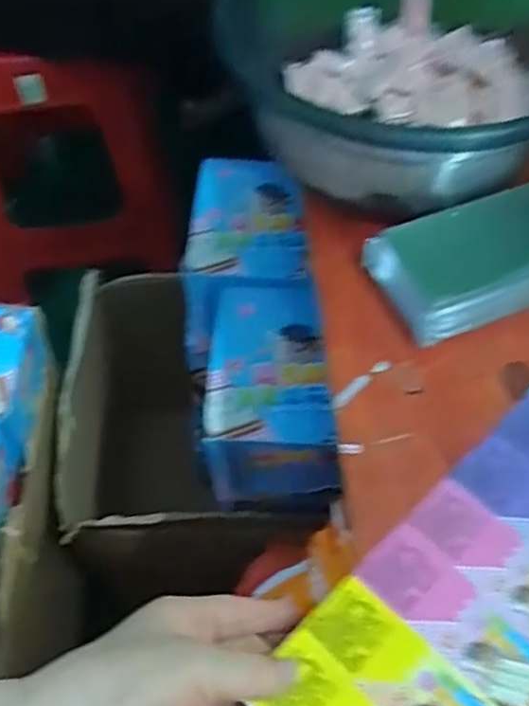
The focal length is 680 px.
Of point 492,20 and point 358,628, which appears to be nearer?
point 358,628

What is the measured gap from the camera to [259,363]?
0.602m

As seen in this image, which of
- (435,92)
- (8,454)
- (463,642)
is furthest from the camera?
(8,454)

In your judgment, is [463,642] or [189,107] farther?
[189,107]

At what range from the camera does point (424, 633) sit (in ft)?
1.091

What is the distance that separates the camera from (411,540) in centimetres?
35.9

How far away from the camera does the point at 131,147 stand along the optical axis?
1.318 meters

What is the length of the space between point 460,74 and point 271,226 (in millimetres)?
222

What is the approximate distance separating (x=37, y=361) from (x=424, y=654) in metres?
0.605

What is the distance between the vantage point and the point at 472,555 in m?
0.354

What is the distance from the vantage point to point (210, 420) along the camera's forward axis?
58.7 centimetres

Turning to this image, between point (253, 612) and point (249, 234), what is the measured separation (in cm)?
42.8

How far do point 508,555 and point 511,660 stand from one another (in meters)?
0.054

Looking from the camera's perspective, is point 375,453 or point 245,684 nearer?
point 245,684

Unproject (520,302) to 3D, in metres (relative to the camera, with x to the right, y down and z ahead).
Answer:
(0.164, -0.031, 0.446)

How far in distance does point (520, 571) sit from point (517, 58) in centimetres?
41.0

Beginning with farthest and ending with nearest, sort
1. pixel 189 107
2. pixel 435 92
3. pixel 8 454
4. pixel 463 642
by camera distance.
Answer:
1. pixel 189 107
2. pixel 8 454
3. pixel 435 92
4. pixel 463 642

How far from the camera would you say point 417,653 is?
0.327 meters

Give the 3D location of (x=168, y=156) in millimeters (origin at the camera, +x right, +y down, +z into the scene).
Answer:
(-189, -381, 1377)

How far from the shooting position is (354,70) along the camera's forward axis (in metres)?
0.576

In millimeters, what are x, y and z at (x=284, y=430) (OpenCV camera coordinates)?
(17, 66, 571)

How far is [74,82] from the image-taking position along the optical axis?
1017 mm
